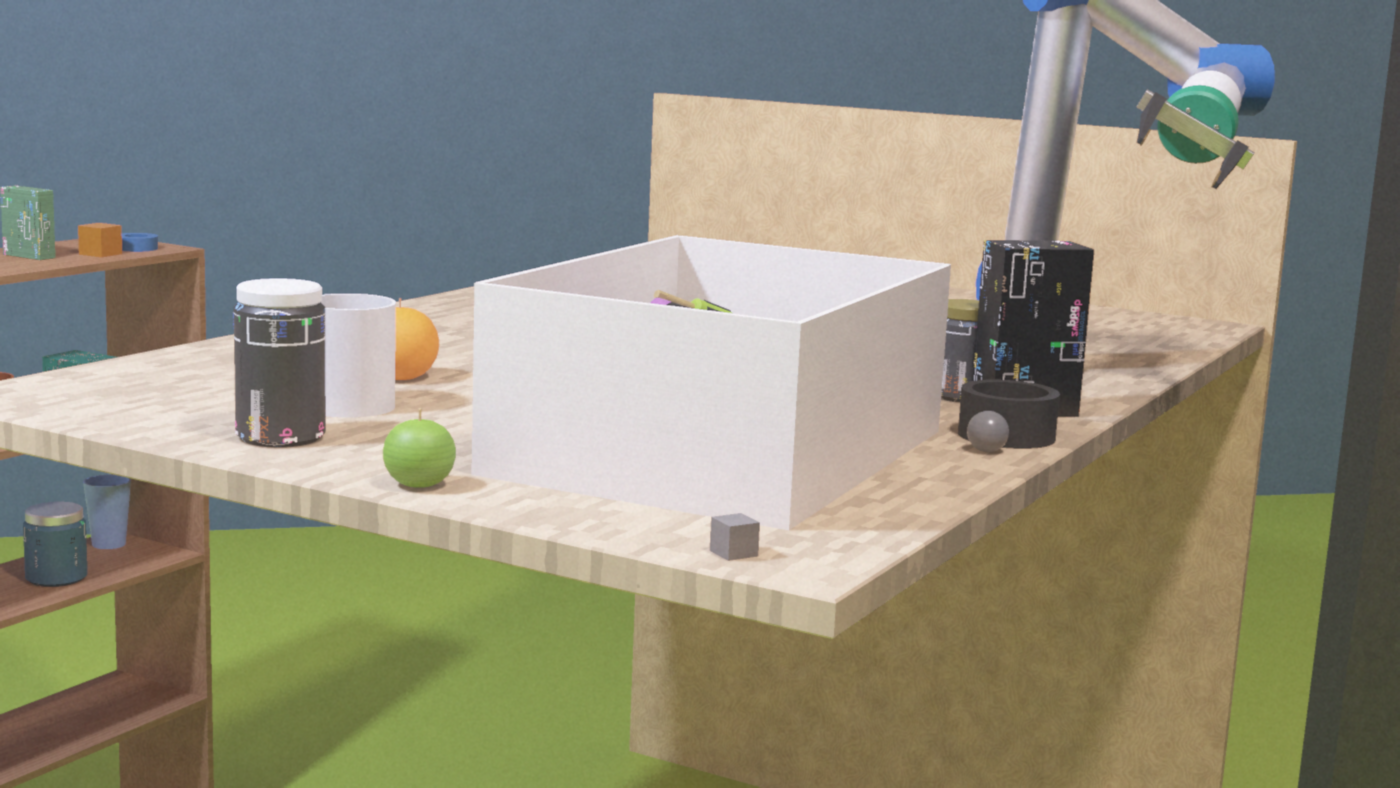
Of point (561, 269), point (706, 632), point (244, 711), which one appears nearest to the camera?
point (561, 269)

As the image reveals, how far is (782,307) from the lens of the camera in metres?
1.838

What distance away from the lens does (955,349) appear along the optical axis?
1.915 metres

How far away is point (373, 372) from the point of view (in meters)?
1.747

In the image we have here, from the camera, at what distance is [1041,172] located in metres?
2.033

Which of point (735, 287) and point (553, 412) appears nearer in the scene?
point (553, 412)

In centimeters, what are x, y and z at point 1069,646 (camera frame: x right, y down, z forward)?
(56.5, 38.6, 272.6)

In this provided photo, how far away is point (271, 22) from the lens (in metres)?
4.088

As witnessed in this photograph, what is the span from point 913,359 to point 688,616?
4.752 ft

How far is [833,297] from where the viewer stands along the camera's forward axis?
1.812 m

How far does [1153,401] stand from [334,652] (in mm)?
2060

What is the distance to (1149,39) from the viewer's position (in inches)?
77.89

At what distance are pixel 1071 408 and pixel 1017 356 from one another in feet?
0.284

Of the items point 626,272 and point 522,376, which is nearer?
point 522,376

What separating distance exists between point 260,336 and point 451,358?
1.510ft

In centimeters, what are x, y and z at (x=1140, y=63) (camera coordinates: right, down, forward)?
(115.2, -86.4, 466.2)

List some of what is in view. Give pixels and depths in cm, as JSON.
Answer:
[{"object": "box", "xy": [1035, 315], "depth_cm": 184.9}, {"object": "block", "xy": [734, 536], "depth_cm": 135.3}]

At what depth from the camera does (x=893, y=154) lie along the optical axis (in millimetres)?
2729
